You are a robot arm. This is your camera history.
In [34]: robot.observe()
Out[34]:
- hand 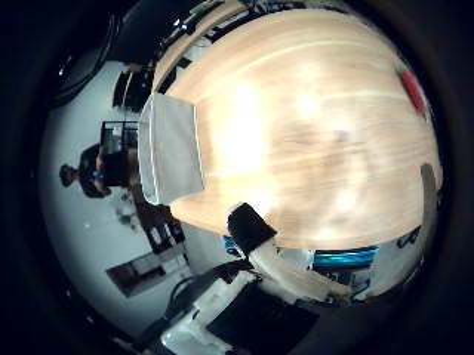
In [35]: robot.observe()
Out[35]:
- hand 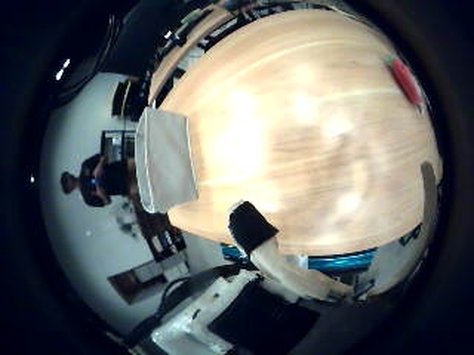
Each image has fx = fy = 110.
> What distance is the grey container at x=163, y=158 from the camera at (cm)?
29.3 cm.
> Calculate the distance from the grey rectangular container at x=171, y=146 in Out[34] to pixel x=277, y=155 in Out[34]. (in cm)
27.7 cm.
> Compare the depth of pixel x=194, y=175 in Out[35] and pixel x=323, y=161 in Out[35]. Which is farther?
Pixel x=194, y=175 in Out[35].
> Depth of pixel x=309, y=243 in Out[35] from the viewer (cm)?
19.2 cm.
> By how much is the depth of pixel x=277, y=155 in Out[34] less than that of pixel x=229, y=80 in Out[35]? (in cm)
3.4 cm.
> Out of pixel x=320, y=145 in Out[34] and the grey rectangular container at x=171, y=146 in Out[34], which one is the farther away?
The grey rectangular container at x=171, y=146 in Out[34].
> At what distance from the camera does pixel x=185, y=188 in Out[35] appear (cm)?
34.1 cm.
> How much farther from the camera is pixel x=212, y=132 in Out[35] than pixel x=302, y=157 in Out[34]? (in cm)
11.4 cm.
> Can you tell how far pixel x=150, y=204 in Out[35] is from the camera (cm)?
39.8 cm.
